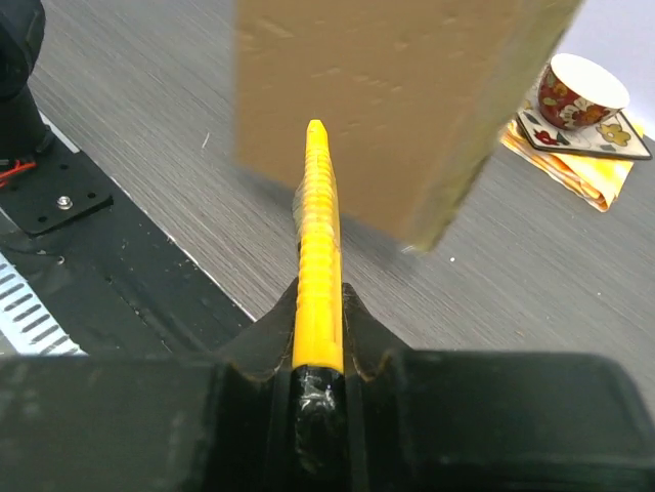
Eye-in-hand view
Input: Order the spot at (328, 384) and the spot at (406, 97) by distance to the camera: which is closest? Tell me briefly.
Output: The nearer one is the spot at (328, 384).
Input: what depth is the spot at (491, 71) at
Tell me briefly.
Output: It's 21.2 cm away.
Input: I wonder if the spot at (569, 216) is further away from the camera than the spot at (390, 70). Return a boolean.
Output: true
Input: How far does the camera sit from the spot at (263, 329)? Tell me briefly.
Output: The depth is 9.8 cm.
